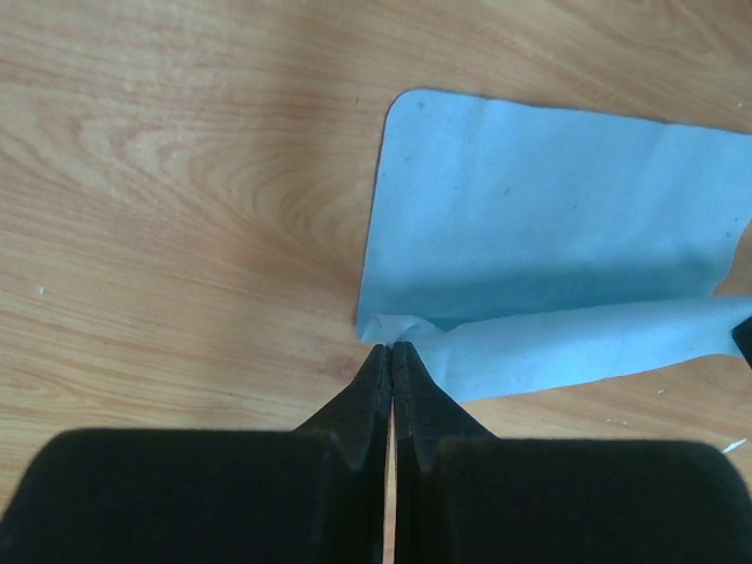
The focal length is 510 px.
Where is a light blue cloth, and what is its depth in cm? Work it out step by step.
Position in the image: (562, 216)
Endpoints: (560, 384), (597, 113)
Span in the image = √((597 − 560)² + (384 − 113)²) = 274 px
Physical span ≈ 8.7 cm
Depth = focal length × physical span / span in the image = 510 × 8.7 / 274 = 16.2 cm
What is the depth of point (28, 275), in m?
0.140
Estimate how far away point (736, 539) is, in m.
0.029
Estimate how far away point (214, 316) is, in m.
0.158
